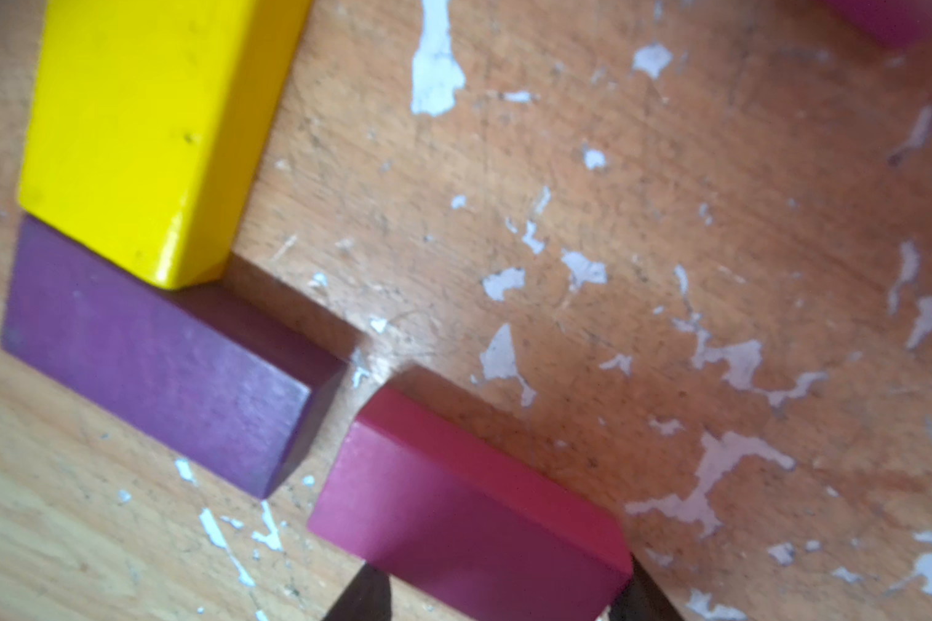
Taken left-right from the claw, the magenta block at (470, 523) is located 0.7 centimetres to the left.
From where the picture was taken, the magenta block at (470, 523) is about 8.2 centimetres away.
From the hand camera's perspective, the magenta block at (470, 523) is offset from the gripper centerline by 2.2 centimetres up.
